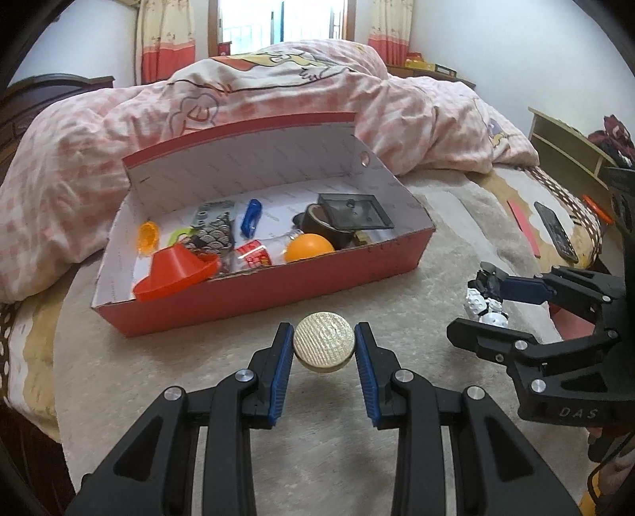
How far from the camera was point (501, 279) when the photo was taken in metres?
0.143

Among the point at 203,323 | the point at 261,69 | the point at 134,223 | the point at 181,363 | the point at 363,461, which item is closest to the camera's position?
the point at 363,461

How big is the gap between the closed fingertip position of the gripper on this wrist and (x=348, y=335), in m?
0.020

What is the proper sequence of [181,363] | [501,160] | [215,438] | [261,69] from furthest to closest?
[501,160] → [261,69] → [181,363] → [215,438]

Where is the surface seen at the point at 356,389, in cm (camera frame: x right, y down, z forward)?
(2.2, 7.9, 14.1)

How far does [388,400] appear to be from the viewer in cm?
7.1

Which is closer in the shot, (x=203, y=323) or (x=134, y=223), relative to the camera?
(x=203, y=323)

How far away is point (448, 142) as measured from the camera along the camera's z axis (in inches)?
13.22

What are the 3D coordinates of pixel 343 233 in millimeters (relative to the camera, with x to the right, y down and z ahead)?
(18, -28, 201)

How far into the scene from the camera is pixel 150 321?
0.487 feet

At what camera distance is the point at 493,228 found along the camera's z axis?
0.267m

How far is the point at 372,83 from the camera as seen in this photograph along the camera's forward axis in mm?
279

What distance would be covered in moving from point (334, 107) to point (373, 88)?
0.245ft

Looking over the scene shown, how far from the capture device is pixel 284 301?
0.180 meters

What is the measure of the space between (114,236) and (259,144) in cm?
18.2

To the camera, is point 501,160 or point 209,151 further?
point 501,160

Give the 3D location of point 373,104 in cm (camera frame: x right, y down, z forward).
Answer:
(7.2, -22.8, 28.2)

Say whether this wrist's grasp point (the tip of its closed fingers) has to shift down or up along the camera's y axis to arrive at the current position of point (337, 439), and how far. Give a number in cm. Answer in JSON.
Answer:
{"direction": "down", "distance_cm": 6.8}

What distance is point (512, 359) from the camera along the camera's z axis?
0.277 feet

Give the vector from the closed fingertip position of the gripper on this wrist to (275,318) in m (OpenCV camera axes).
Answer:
(-0.035, 0.005, 0.047)

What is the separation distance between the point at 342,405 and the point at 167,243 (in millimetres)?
229

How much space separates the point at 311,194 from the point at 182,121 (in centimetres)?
20.3

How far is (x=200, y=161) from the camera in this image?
0.227 m

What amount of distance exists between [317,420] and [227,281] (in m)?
0.102

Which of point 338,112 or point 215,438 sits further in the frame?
point 338,112

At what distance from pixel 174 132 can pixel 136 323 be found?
234 millimetres

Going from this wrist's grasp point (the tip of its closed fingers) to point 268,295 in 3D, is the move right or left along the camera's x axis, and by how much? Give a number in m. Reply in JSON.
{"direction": "left", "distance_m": 0.038}
